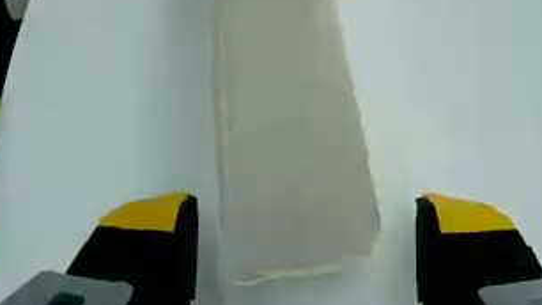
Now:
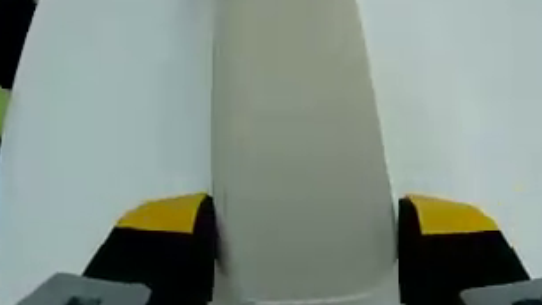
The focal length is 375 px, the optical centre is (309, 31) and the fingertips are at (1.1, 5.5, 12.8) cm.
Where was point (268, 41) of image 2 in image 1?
[264, 46]
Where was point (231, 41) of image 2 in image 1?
[230, 46]
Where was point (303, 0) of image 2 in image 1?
[296, 11]
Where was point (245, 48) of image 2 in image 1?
[243, 52]
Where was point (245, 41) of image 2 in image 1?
[243, 46]
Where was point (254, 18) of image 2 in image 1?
[250, 26]
